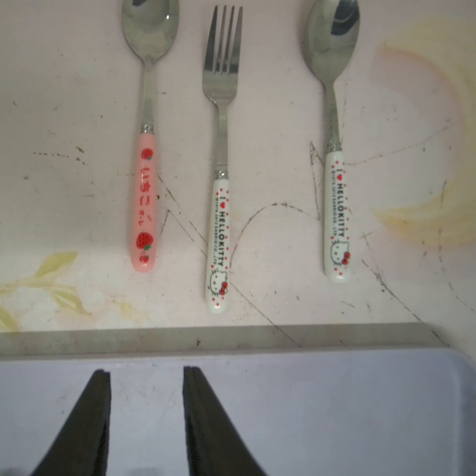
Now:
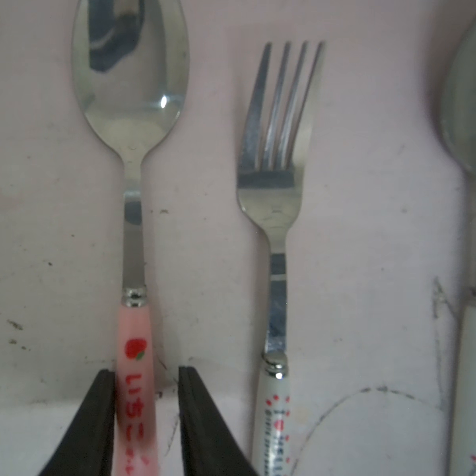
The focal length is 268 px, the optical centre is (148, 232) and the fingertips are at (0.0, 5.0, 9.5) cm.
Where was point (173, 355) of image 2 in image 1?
[166, 174]
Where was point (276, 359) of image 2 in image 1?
[221, 170]
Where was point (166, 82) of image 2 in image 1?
[169, 9]
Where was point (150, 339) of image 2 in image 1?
[154, 153]
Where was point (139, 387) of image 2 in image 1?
[148, 175]
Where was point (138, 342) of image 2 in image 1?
[148, 151]
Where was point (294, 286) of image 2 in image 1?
[232, 139]
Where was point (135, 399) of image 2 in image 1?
[145, 181]
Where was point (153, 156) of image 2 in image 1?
[160, 62]
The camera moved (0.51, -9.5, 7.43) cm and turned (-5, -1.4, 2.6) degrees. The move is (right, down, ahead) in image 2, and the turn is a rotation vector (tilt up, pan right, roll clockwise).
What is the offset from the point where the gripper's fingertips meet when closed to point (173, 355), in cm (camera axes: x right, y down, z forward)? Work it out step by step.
In image 1: (166, 174)
Lens distortion: small
With the camera's turn undone = (166, 174) rotated by (5, 1.4, -2.6) degrees = (170, 148)
Shift in y = 148 - 355 = -207 px
Pixels from centre = 148 - 232 = -84 px
Depth = (focal length * move down - pixels from centre * move ahead) / shift = (268 * (-9.5) - (-84) * 7.43) / (-207) = (-2546 - (-624.12)) / (-207) = -1921.88 / (-207) = 9.3 cm
Right of the camera ~ 0.9 cm
Down from the camera ~ 4.0 cm
Offset = (right, down, depth) - fingertips = (0.9, 4.0, 9.3) - (0.0, 5.0, 9.5) = (0.9, -1.0, -0.2) cm
Between the fingers? maybe
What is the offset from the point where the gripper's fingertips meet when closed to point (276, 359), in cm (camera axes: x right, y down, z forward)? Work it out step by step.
In image 1: (221, 170)
Lens distortion: small
With the camera's turn undone = (221, 170) rotated by (5, 1.4, -2.6) degrees = (226, 141)
Shift in y = 141 - 359 = -218 px
Pixels from centre = 141 - 232 = -91 px
Depth = (focal length * move down - pixels from centre * move ahead) / shift = (268 * (-9.5) - (-91) * 7.43) / (-218) = (-2546 - (-676.13)) / (-218) = -1869.87 / (-218) = 8.6 cm
Right of the camera ~ 4.1 cm
Down from the camera ~ 3.8 cm
Offset = (right, down, depth) - fingertips = (4.1, 3.8, 8.6) - (0.0, 5.0, 9.5) = (4.1, -1.2, -0.9) cm
Between the fingers? maybe
